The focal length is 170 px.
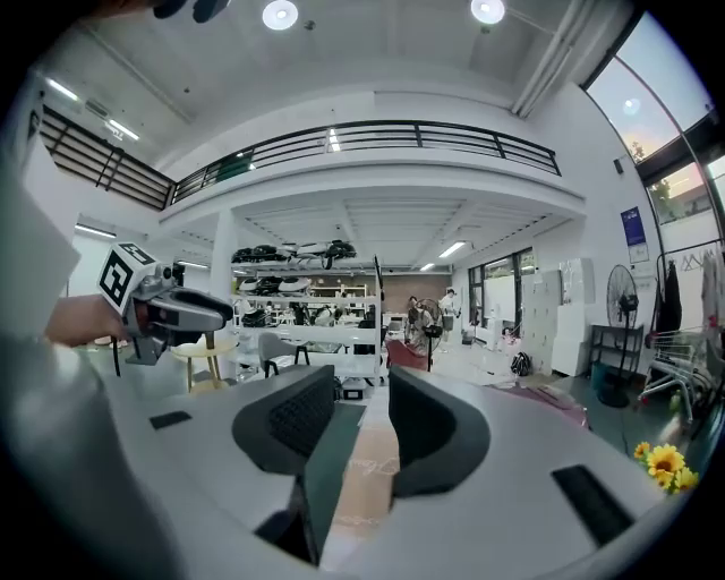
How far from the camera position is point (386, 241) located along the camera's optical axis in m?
4.416

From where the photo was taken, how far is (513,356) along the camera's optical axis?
2.675 meters

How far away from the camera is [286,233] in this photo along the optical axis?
3.726 m

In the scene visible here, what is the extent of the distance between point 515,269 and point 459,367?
283.1 cm

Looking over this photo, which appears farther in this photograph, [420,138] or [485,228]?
[485,228]

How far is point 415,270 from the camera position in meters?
5.768

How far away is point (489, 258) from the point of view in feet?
14.233

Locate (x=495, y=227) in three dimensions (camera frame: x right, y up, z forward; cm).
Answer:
(286.0, 125.4, 307.6)

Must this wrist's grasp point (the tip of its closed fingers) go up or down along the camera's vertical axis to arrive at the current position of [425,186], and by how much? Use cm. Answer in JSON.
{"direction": "up", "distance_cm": 113.9}

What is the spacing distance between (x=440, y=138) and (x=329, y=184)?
1810 millimetres

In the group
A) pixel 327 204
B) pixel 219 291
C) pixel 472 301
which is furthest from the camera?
pixel 472 301

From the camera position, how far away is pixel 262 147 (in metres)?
2.168

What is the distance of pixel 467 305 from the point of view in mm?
4980

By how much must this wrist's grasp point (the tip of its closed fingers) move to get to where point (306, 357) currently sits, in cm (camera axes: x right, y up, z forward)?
(-59.7, -71.7, 159.4)

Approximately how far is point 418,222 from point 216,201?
3532 mm

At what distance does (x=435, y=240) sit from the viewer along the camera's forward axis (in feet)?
12.806

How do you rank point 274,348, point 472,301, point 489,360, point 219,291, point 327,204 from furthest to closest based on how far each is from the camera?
point 472,301 → point 489,360 → point 327,204 → point 219,291 → point 274,348

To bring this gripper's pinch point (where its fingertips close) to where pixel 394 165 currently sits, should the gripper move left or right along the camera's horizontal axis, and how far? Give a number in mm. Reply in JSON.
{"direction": "right", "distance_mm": 368}

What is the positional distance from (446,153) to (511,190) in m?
0.922

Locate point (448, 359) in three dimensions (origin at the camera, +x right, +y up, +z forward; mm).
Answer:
(2002, -1763, 3636)

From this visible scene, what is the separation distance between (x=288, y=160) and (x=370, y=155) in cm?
134.0

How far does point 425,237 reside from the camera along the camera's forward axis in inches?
158.13

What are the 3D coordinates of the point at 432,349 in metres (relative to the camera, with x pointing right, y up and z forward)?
(0.929, -0.869, 2.148)

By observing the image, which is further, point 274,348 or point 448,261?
point 448,261

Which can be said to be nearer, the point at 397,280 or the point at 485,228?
the point at 485,228

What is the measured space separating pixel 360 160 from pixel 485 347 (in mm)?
5316

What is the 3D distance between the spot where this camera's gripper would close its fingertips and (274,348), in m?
1.826
